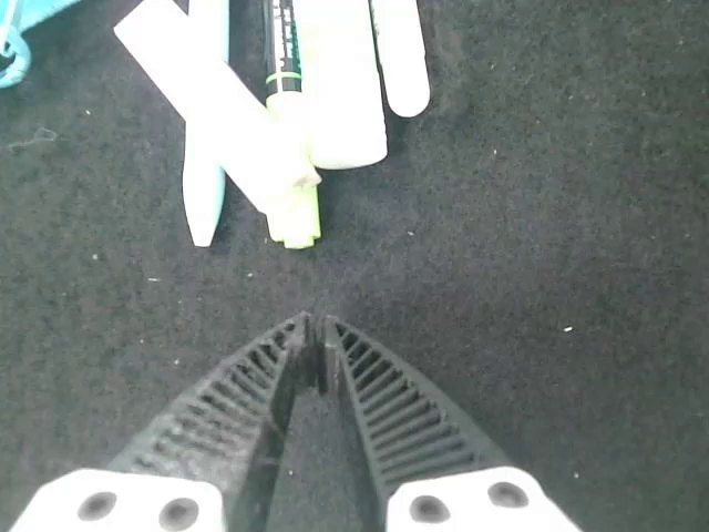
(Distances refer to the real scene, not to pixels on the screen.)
| spatial distance the spot at pixel (187,93) to the spot at pixel (102,400) | 91 millimeters |
| straight-line distance the spot at pixel (352,235) to the spot at pixel (464,89) | 51 millimeters |
| the spot at pixel (352,235) camera distance | 141 millimeters |
| the spot at pixel (81,451) camera depth | 147 millimeters |
| depth to the spot at pixel (187,93) | 134 millimeters |
